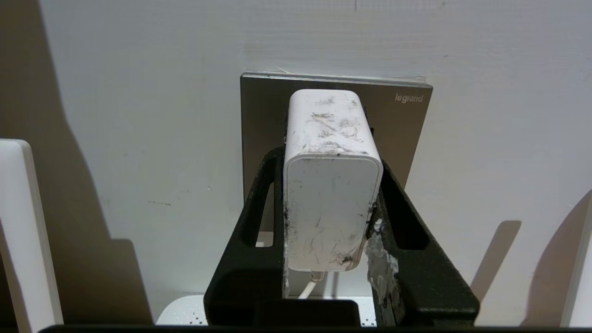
Q: From the camera's point of view, is the surface at [52, 62] or the surface at [450, 245] farther away? Use a full sentence.
A: When the surface at [450, 245] and the surface at [52, 62] are compared by camera distance, the farther is the surface at [450, 245].
Q: In three-dimensional space, how far apart are the surface at [169, 318] and the surface at [198, 286] in mm? Use a full sentence.
A: The distance separating the surface at [169, 318] and the surface at [198, 286] is roughly 27 mm.
Q: What's the camera's distance to the surface at [169, 318] in mm? Use a full sentence.
A: The surface at [169, 318] lies at roughly 202 mm from the camera.
Q: Quick one: depth of the surface at [198, 286] in mm? Use a full sentence.
A: The camera is separated from the surface at [198, 286] by 211 mm.
